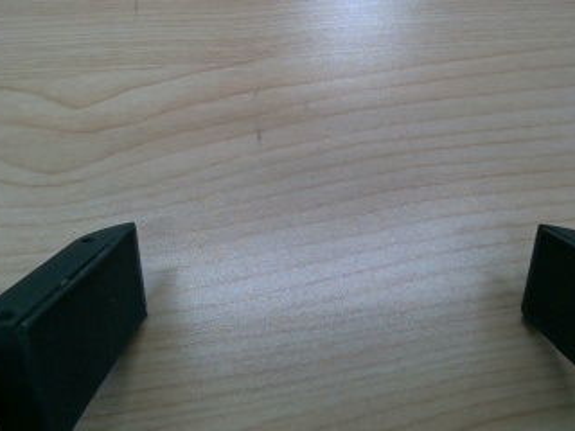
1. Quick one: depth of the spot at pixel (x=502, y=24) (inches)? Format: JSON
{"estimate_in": 5.5}
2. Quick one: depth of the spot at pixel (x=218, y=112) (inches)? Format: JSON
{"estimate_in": 4.9}
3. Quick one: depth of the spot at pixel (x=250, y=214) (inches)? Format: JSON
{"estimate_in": 4.3}
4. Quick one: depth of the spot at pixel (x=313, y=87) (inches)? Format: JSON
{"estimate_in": 5.1}
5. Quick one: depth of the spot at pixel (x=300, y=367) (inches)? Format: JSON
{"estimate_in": 3.6}
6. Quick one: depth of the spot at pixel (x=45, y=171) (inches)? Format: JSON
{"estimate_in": 4.6}
